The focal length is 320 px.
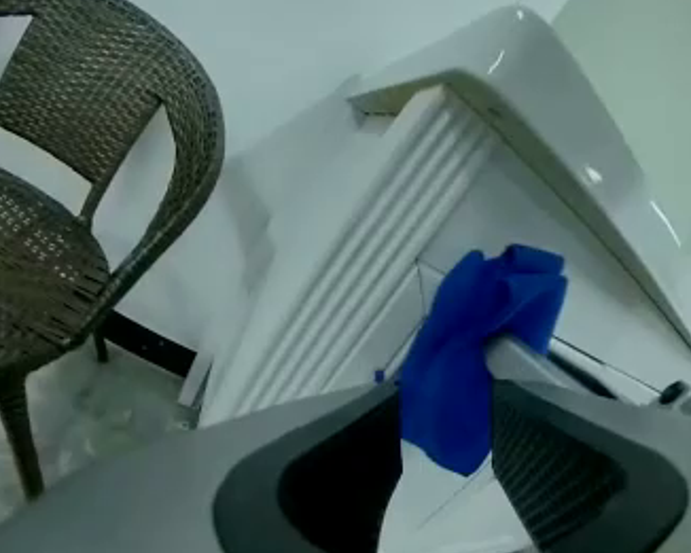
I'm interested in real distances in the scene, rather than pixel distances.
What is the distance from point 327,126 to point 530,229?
52.0 cm

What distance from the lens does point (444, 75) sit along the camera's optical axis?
13.7cm

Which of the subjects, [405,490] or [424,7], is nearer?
[405,490]

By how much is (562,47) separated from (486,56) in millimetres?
44

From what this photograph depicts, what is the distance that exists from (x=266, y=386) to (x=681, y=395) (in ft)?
0.865

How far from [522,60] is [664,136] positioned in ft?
4.664

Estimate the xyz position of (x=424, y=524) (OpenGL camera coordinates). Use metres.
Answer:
(0.082, -0.334, -0.376)

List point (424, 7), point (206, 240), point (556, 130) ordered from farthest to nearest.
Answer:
point (206, 240) → point (424, 7) → point (556, 130)

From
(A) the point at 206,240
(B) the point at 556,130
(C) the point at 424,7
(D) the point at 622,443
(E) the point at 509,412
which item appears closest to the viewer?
(D) the point at 622,443

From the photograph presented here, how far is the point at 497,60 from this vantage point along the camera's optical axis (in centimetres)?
11.2

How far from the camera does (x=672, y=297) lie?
0.716ft

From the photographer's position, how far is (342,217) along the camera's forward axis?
0.178m

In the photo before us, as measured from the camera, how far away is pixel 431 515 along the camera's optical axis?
368mm

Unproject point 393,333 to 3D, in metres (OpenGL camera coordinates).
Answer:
(0.031, -0.039, -0.215)

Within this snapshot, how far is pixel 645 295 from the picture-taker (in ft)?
0.820

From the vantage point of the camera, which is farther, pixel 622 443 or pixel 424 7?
pixel 424 7

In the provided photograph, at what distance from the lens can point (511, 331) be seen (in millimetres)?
177

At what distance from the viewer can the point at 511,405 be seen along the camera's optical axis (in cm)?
9.3

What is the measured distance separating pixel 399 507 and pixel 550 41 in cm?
45.1

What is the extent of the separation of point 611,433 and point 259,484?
81mm

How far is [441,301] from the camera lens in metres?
0.189

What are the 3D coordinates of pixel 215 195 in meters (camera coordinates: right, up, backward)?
(-0.269, 0.155, -0.655)

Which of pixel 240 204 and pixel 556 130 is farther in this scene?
pixel 240 204
